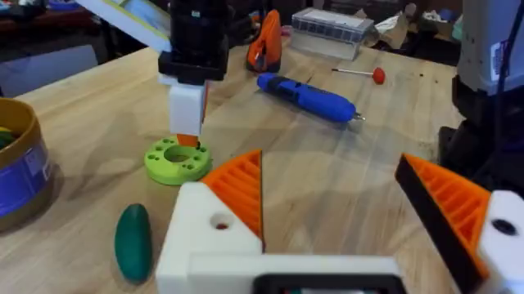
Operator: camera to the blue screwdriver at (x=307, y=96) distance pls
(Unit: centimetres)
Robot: It's roughly 54.6 centimetres from the lens.
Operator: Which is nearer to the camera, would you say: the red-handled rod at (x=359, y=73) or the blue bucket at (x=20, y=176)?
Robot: The blue bucket sits closer.
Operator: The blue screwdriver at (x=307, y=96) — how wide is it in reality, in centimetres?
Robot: Somewhere near 4.5 centimetres.
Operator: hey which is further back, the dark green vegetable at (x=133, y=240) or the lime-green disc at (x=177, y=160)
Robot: I'd go with the lime-green disc.
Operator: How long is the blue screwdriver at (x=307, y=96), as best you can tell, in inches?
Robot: Roughly 8.7 inches.
